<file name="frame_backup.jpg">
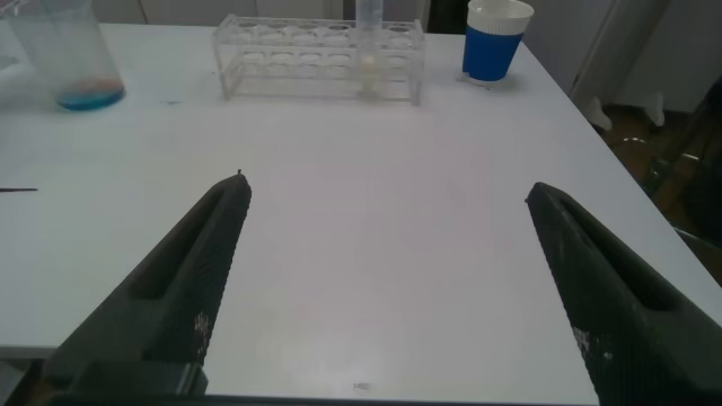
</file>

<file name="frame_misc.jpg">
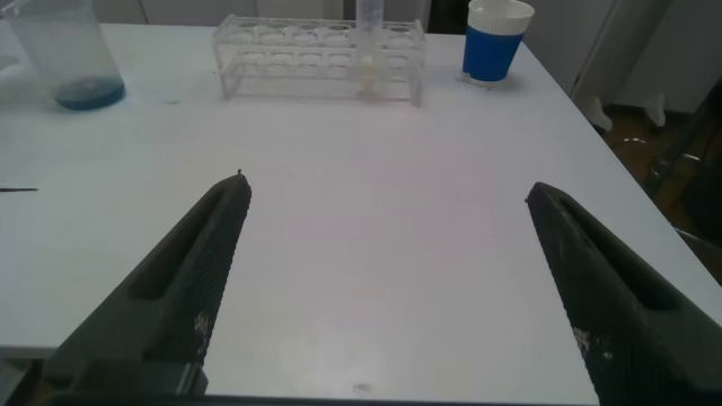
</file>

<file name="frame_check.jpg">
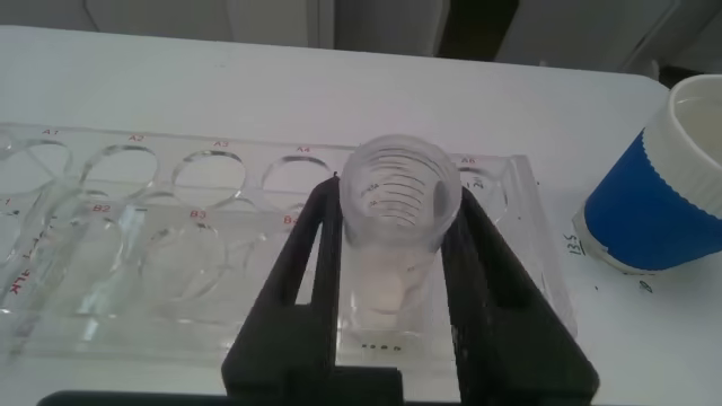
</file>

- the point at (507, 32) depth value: 124.0 cm
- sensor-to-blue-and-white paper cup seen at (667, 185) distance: 16.7 cm
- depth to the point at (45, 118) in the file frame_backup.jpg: 40.4 cm
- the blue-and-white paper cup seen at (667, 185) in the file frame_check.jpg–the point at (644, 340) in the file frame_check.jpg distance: 8.7 cm
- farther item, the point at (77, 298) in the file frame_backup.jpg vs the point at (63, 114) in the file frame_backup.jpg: the point at (63, 114) in the file frame_backup.jpg
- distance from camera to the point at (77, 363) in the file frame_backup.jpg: 6.1 cm
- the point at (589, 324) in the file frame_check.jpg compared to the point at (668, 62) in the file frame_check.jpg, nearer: the point at (589, 324) in the file frame_check.jpg
